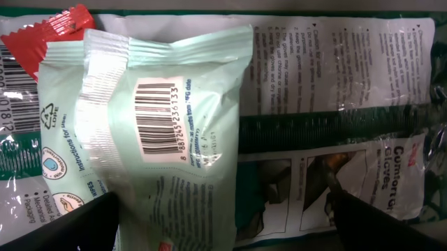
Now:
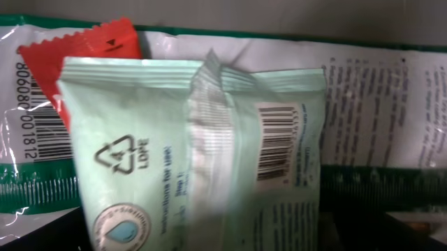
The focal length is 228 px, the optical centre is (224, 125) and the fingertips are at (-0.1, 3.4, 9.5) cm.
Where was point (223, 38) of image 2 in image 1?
[165, 16]
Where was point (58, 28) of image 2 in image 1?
[21, 16]
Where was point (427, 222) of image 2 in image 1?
[345, 152]
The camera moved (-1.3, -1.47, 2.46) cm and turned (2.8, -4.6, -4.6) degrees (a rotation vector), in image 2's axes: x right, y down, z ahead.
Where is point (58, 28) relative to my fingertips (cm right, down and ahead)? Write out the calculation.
In image 1: (21, 16)
Lens distortion: small
Without the rotation = (21, 16) rotated by (-2.8, 4.6, 4.6) degrees = (64, 22)
Shift in x = 64 − 58 = 6 px, too small to triangulate
Depth ≈ 8.6 cm
Right of the camera ≈ -6.4 cm
Down from the camera ≈ -3.7 cm
Offset = (right, down, depth) − fingertips = (-6.4, -3.7, 8.6) − (-0.1, 3.4, 9.5) = (-6.3, -7.1, -0.9) cm
Is that point where the fingertips would close? no
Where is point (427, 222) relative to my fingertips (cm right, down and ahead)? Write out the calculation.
In image 1: (345, 152)
Lens distortion: small
Without the rotation = (345, 152) rotated by (-2.8, 4.6, 4.6) degrees = (367, 176)
Shift in x = 367 − 427 = -60 px
Pixels from centre = 367 − 224 = 143 px
Depth = (focal length × move right − pixels from centre × move ahead) ÷ shift = (228 × (-1.3) − 143 × 2.46) ÷ (-60) = (-296.4 − 351.78) ÷ (-60) = -648.18 ÷ (-60) = 10.8 cm
Right of the camera = (x − centre x) × depth ÷ focal length = (427 − 224) × 10.8 ÷ 228 = 9.6 cm
Down from the camera = (y − centre y) × depth ÷ focal length = (222 − 125) × 10.8 ÷ 228 = 4.6 cm
Offset = (right, down, depth) − fingertips = (9.6, 4.6, 10.8) − (-0.1, 3.4, 9.5) = (9.7, 1.2, 1.3) cm
Is that point where the fingertips would close? no
